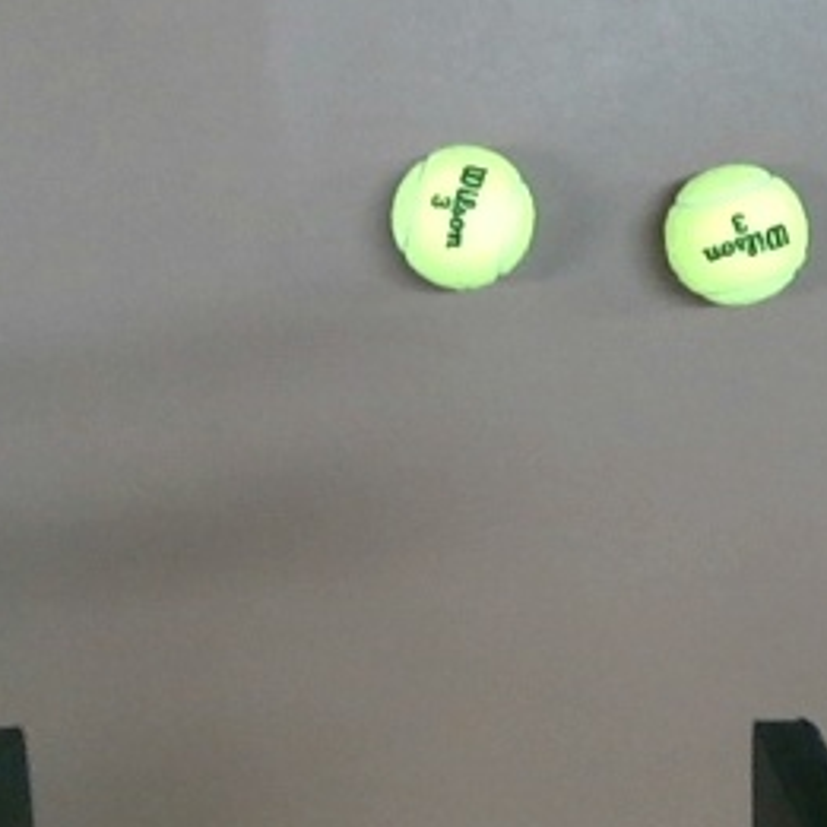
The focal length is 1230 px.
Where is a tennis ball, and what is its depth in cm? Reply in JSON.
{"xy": [461, 217], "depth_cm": 56.8}
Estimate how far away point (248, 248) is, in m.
0.629
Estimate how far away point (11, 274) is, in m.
0.628
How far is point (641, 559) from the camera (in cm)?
65.7
